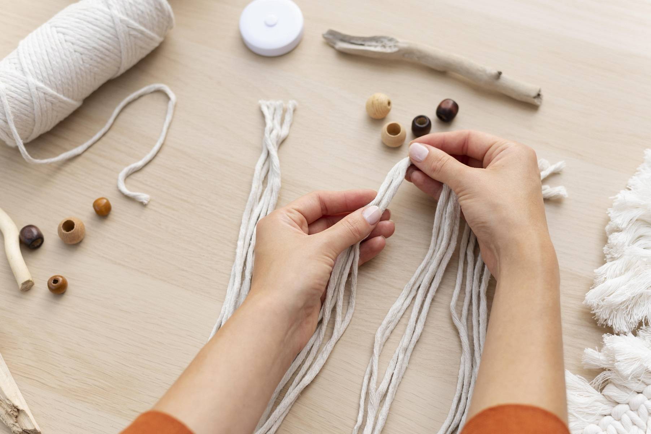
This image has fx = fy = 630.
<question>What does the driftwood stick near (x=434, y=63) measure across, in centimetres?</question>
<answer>For the driftwood stick near (x=434, y=63), the width is 1.6 cm.</answer>
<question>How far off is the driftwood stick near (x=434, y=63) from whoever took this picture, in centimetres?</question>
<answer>The driftwood stick near (x=434, y=63) appears at a camera distance of 53.8 cm.</answer>
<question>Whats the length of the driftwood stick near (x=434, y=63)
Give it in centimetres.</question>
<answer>The actual length of the driftwood stick near (x=434, y=63) is close to 19.0 cm.</answer>
